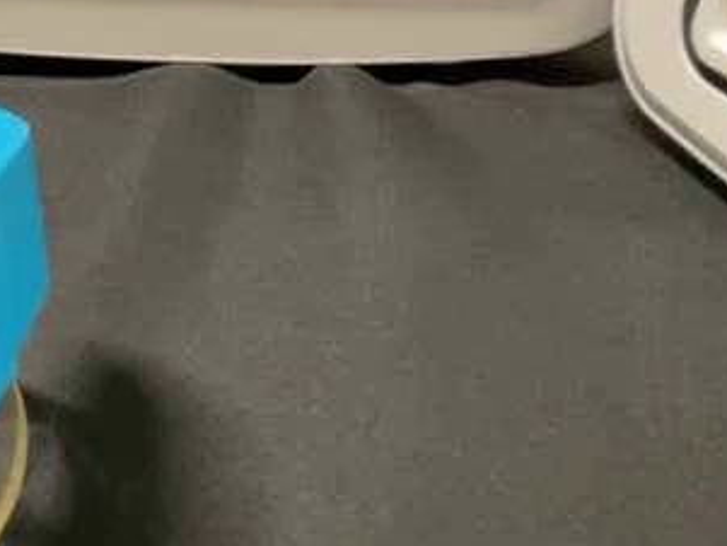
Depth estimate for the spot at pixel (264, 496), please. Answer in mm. About 202 mm.
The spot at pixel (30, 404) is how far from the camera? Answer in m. It's about 0.213 m away.
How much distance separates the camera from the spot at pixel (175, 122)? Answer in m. About 0.299 m from the camera.
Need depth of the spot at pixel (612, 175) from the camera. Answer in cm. Roughly 30.0 cm from the viewpoint.
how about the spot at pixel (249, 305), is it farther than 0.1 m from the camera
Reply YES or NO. YES
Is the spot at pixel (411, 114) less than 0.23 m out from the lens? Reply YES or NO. NO
